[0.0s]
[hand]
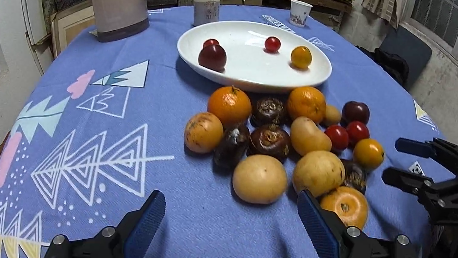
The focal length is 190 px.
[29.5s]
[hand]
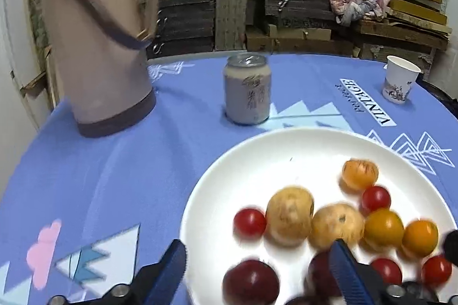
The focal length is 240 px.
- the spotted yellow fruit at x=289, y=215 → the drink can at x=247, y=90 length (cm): 18.6
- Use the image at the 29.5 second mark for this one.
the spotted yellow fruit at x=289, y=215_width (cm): 3.6
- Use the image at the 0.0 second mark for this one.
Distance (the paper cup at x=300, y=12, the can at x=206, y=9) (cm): 31.1
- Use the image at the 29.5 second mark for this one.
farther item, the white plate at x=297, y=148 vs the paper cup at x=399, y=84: paper cup
